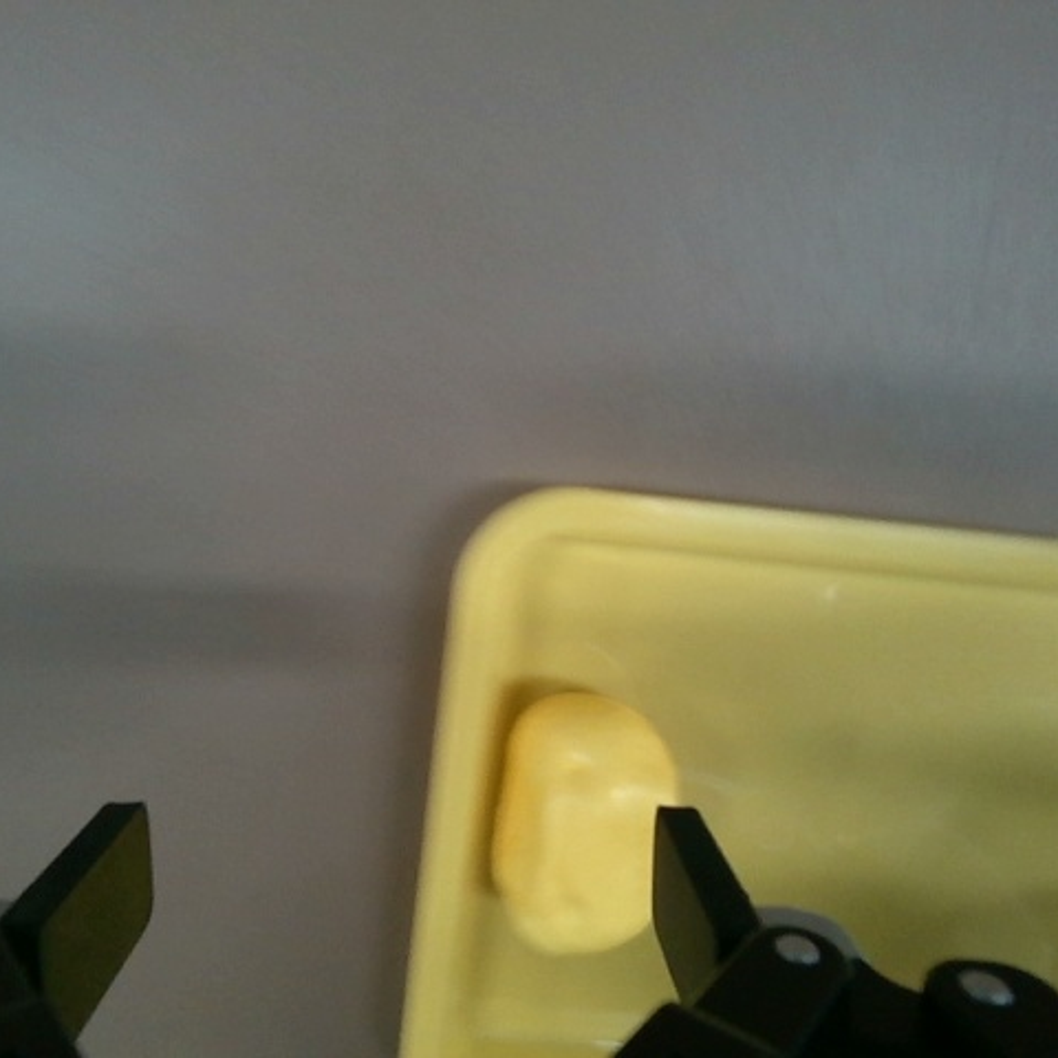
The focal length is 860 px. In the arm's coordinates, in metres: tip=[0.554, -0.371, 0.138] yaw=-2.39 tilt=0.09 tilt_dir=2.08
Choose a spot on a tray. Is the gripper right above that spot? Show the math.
Tray: pixel (902, 715)
Where the gripper would land: (434, 655)
Gap right in the image: about 0.163 m
Gap up in the image: about -0.025 m
Image right, in the arm's axes = (cos(yaw), sin(yaw)) = (cos(-2.39), sin(-2.39)) = (-0.731, -0.683)
Image up, in the arm's axes = (-sin(yaw), cos(yaw)) = (0.683, -0.731)
Move = gap right * image right + gap up * image up = 0.163 * (-0.731, -0.683) + (-0.025) * (0.683, -0.731) = (-0.136, -0.093) m
Goal = tip + move = (0.554, -0.371) + (-0.136, -0.093) = (0.418, -0.464) m
Distance to move = sqrt((-0.136)^2 + (-0.093)^2) = 0.165 m
Lined up (within 0.02 m)? 0.165 >= 0.02, so no
